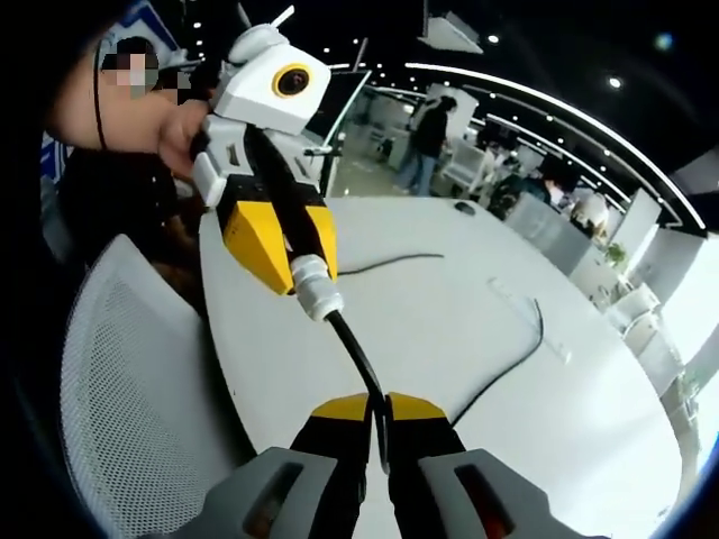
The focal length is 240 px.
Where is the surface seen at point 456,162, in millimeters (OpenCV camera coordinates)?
(1084, -1457, 2602)

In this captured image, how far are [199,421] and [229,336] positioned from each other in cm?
12.7

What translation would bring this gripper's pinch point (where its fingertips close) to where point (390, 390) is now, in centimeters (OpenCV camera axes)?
(2.2, 8.3, 15.7)

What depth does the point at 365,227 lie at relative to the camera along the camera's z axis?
0.584 metres

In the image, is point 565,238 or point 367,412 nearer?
point 367,412

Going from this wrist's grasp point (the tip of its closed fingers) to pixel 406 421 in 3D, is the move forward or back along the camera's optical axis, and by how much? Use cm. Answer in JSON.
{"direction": "back", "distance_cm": 4.8}

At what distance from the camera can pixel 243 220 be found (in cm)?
9.5

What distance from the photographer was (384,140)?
3993mm

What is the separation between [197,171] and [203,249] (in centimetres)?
35.6

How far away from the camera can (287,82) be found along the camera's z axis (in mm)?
112

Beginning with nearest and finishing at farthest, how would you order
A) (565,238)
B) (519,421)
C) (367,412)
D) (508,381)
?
(367,412) → (519,421) → (508,381) → (565,238)

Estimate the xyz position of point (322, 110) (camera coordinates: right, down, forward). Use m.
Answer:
(-0.136, -0.479, 0.547)

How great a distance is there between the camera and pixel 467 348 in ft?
1.210

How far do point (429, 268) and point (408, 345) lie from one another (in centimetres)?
22.7

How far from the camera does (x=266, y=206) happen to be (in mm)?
105

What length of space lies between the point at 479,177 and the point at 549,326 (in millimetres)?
2645

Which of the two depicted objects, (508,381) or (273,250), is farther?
(508,381)

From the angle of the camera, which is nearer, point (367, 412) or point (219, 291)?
point (367, 412)

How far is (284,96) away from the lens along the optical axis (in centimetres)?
12.1

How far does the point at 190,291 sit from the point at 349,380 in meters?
0.534

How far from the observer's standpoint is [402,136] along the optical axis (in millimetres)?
3645

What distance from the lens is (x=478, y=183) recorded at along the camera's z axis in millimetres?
2613

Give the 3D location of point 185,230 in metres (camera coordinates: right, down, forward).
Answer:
(-0.645, -0.165, 0.634)

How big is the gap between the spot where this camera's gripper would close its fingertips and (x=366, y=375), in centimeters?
2.2

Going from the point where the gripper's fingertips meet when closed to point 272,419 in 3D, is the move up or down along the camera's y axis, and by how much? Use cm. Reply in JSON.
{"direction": "down", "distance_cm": 9.5}

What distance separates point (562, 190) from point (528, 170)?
42.95 inches

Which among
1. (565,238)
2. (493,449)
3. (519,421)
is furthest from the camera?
(565,238)
